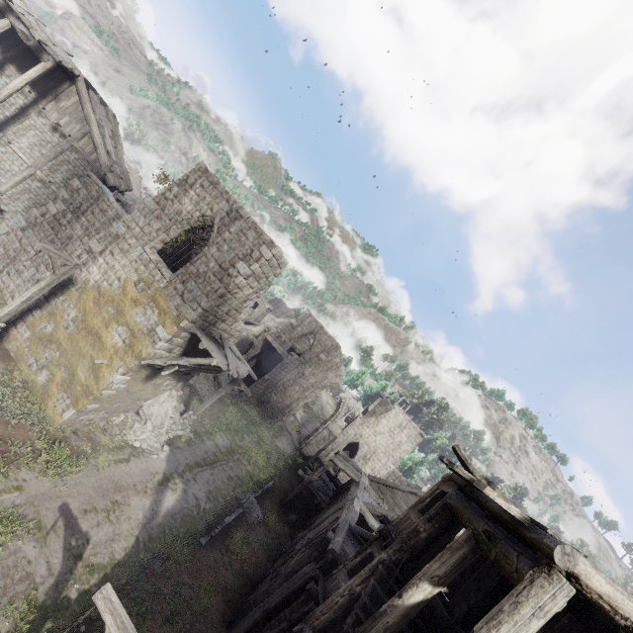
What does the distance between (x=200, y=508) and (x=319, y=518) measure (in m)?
7.59

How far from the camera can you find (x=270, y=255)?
43.9 feet

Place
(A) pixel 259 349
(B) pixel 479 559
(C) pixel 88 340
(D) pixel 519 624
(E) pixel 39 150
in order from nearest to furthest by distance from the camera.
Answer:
(D) pixel 519 624, (B) pixel 479 559, (C) pixel 88 340, (E) pixel 39 150, (A) pixel 259 349

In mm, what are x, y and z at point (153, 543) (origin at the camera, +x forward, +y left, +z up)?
(12219, 6281, -8763)

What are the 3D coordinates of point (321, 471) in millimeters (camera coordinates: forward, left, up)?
(22562, -388, -11034)

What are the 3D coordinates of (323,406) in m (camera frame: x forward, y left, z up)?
(60.22, -1.41, -17.22)

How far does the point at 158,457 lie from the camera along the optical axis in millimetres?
15680

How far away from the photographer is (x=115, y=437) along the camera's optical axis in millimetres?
14562

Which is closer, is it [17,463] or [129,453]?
[17,463]

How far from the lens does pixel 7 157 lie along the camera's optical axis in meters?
19.6

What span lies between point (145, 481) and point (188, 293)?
28.0 feet

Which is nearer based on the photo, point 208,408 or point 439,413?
point 208,408

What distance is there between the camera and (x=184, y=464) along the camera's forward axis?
55.7ft

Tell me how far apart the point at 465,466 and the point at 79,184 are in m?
21.1

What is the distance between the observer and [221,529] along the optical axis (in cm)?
1579

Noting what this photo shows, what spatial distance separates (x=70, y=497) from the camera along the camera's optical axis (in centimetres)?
1077

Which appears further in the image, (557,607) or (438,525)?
(438,525)

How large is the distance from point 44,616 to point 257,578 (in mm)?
9974

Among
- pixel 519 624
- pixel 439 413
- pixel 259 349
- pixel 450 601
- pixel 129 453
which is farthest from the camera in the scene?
pixel 439 413

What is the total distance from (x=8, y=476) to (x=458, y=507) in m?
13.1

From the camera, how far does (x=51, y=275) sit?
39.5 feet

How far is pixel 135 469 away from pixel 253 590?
24.9ft

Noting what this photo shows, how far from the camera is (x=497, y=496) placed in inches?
204
